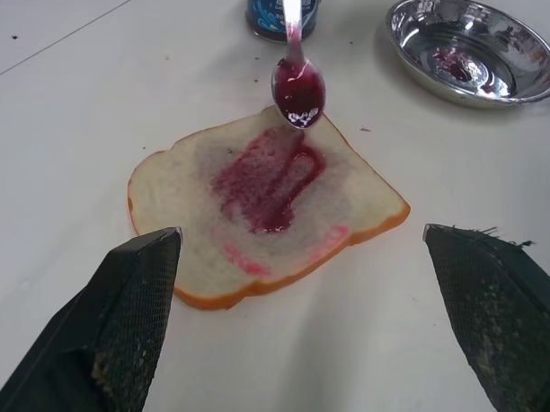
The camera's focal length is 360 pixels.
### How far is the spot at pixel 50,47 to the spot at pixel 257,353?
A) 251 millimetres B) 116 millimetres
A)

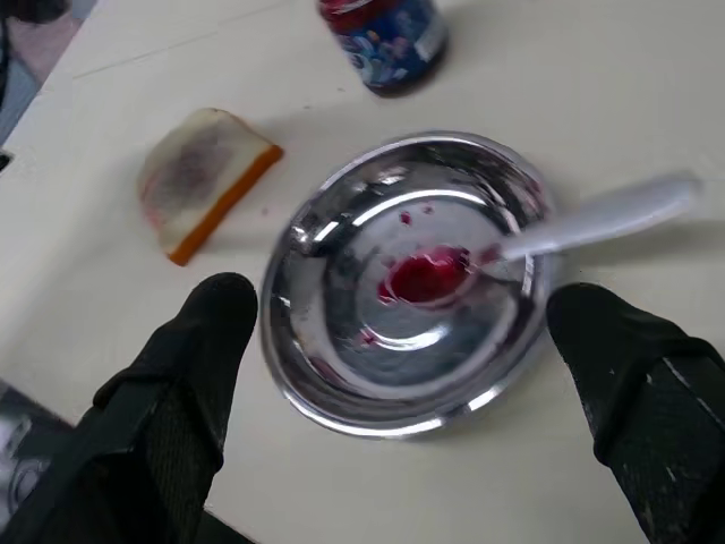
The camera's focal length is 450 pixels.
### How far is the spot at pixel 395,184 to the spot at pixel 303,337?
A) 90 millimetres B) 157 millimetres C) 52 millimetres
A)

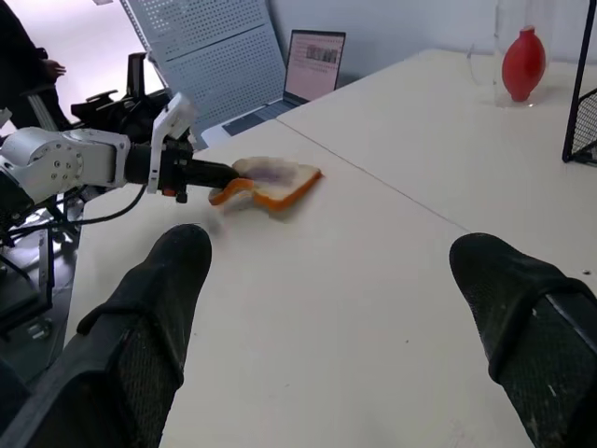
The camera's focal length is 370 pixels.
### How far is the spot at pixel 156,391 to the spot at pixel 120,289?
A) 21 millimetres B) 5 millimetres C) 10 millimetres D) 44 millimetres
A)

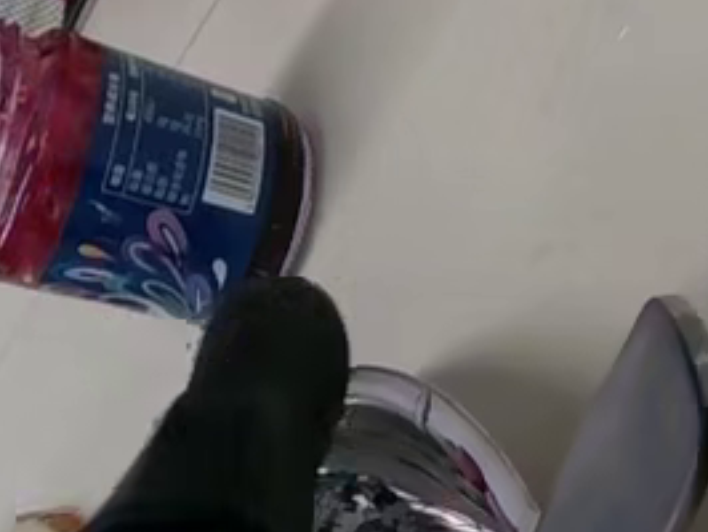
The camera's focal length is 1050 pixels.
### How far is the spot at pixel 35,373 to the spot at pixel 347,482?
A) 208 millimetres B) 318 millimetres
B)

